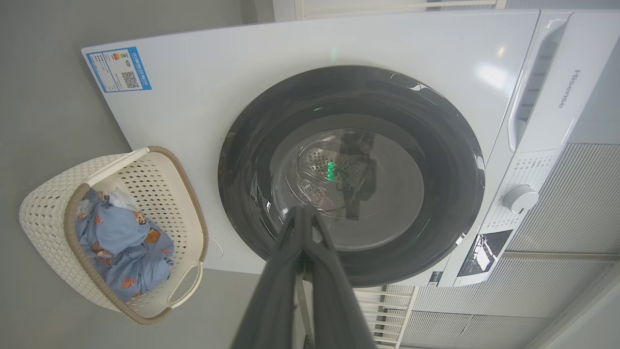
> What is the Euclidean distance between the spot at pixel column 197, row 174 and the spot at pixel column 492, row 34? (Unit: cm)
51.4cm
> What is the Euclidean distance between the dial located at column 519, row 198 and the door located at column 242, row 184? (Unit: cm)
48.2cm
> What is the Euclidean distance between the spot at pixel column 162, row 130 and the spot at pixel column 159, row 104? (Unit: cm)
4.8cm
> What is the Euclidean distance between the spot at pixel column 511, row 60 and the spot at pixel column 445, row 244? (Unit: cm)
31.3cm
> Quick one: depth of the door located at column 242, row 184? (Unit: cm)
43.0cm
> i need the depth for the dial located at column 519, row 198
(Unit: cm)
39.9cm
